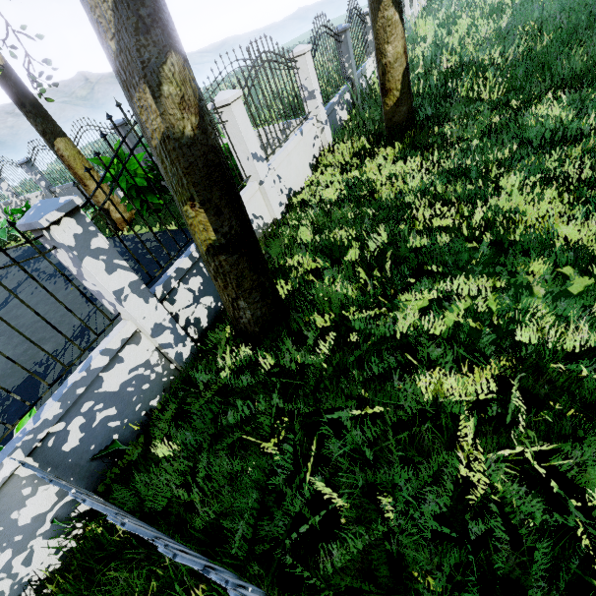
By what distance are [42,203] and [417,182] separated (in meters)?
5.25

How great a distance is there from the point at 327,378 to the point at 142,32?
10.5 feet

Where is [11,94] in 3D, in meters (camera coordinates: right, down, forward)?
(-7.28, -5.15, 7.79)

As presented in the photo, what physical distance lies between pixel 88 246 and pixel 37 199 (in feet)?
53.2

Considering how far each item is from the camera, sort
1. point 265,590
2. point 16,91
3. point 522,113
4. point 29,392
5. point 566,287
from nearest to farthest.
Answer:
point 265,590
point 566,287
point 29,392
point 522,113
point 16,91

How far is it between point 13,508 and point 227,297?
2.58 m

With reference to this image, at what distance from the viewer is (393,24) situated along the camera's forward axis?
17.9 ft

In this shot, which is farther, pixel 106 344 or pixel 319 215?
pixel 319 215

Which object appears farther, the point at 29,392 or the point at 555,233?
the point at 29,392

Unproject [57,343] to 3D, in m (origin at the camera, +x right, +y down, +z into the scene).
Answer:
(-4.76, 0.90, 6.15)

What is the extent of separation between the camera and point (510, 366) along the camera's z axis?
258 cm

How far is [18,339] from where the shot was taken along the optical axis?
683cm

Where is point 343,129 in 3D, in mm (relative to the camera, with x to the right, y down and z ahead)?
(1198, -4465, 8294)

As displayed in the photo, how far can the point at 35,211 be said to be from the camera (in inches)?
106

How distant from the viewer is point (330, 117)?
327 inches

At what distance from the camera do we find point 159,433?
3.31 meters

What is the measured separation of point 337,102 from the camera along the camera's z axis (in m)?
8.66

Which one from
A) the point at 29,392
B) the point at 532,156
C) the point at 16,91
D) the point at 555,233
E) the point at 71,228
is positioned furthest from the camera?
the point at 16,91

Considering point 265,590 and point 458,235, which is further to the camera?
point 458,235

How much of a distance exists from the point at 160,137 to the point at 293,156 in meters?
4.61

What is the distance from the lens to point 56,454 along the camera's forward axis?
9.62 feet

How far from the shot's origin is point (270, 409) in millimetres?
3447

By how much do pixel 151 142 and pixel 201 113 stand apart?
49 centimetres
